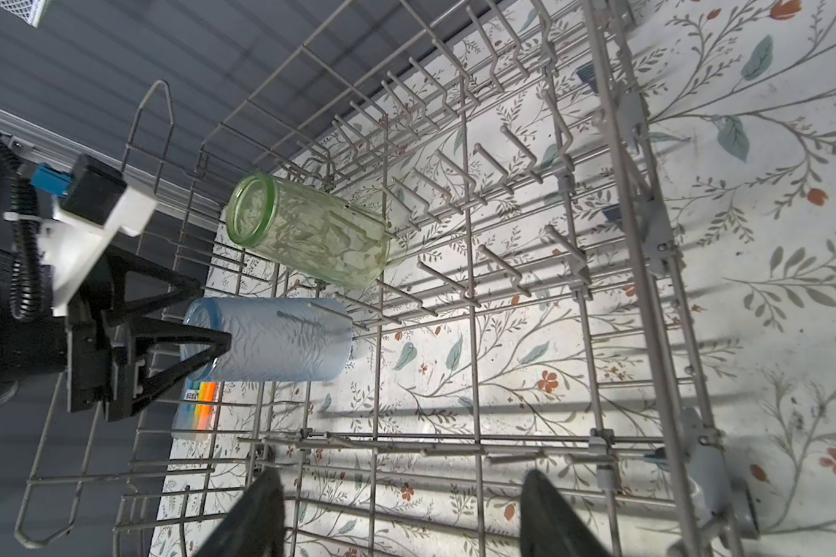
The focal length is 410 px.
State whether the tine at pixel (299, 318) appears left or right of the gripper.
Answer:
Left.
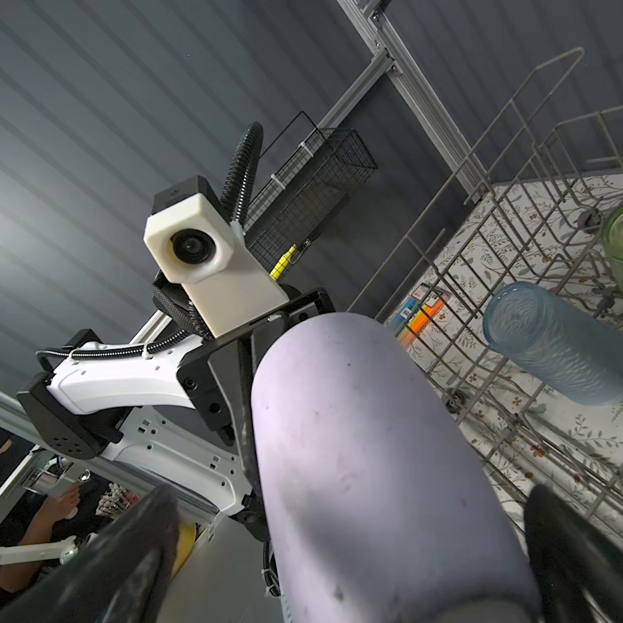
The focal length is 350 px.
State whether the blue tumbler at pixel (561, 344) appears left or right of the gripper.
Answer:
Right.
